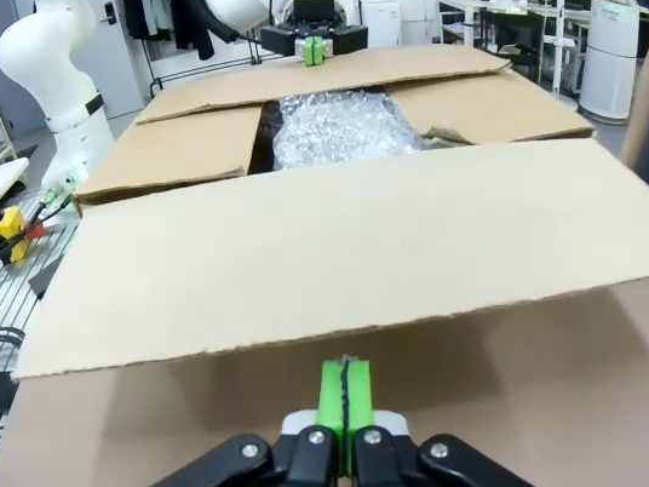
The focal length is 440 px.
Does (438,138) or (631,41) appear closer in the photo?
(438,138)

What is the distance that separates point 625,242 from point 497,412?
0.380ft

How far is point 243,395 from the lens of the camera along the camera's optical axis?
24.8 cm

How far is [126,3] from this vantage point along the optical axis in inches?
119.57

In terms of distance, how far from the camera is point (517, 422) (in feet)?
0.684

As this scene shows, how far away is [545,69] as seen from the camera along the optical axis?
2933mm

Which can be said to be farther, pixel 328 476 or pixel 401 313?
pixel 401 313

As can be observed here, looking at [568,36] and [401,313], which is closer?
[401,313]

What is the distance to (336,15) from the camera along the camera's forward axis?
18.39 inches

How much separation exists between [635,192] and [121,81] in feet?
13.295

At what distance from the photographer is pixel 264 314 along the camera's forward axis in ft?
0.532

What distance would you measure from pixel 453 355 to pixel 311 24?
1.294 feet

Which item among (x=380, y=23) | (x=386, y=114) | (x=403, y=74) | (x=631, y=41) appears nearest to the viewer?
(x=386, y=114)

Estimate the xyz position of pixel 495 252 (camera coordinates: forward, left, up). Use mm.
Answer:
(172, -72, -3)

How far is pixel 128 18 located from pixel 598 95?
3728 mm

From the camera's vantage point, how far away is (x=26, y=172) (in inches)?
120.25

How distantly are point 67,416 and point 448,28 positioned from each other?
10.880 ft

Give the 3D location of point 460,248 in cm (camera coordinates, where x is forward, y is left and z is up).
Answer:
(17.7, -5.8, -0.2)

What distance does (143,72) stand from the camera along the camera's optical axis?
3.629 meters

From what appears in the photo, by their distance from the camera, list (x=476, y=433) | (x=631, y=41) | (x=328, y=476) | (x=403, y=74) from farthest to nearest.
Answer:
(x=631, y=41) → (x=403, y=74) → (x=476, y=433) → (x=328, y=476)

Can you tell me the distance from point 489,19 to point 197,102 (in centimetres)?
256.9

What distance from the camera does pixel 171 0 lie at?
10.382 feet

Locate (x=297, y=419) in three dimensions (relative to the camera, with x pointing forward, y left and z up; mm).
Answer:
(119, 8, -51)
